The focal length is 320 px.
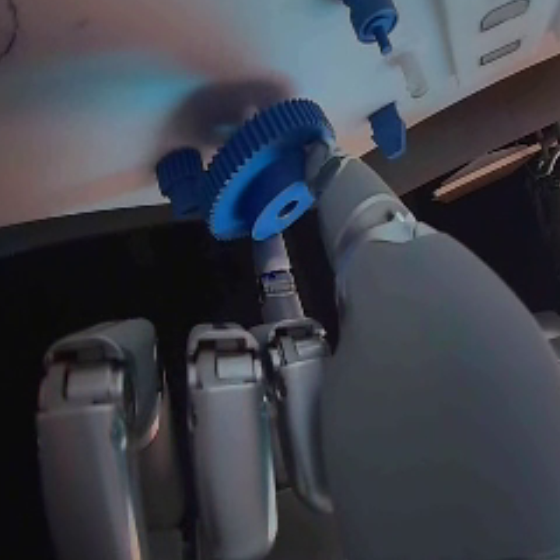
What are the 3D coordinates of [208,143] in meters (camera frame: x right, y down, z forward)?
(-0.034, -0.050, 0.143)

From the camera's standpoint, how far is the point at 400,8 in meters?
0.092

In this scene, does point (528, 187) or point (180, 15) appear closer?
point (180, 15)

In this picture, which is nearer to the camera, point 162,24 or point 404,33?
point 162,24

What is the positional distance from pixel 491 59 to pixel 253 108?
0.126m

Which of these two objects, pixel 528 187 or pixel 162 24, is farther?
pixel 528 187

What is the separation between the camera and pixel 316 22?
9.2cm

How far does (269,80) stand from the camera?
11.5 cm

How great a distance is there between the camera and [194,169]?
0.138 metres

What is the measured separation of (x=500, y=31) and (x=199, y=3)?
0.414ft

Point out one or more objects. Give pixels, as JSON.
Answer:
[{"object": "blue gear", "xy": [269, 169]}]

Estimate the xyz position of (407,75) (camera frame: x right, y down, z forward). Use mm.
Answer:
(55, -77, 126)

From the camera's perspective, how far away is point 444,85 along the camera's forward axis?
0.532 feet

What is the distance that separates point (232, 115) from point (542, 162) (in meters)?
1.514

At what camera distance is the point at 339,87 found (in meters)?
0.137

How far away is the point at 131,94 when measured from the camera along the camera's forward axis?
92mm

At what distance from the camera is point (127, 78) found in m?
0.084

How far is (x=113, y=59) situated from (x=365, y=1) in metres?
0.072
